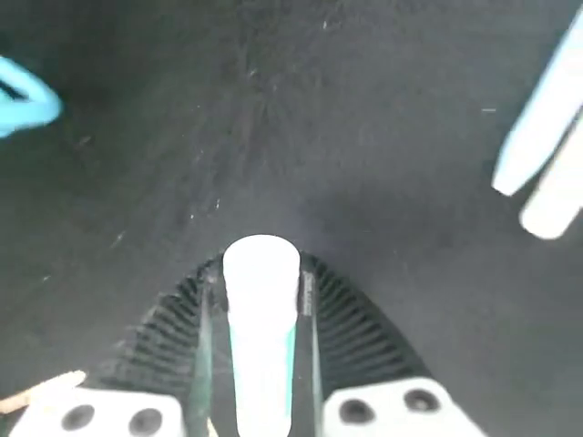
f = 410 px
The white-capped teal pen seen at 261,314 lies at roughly 120 mm from the camera.
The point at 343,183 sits 137 mm from the camera.
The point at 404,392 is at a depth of 78 mm.
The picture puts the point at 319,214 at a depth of 143 mm.
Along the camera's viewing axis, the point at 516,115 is 124 mm out.
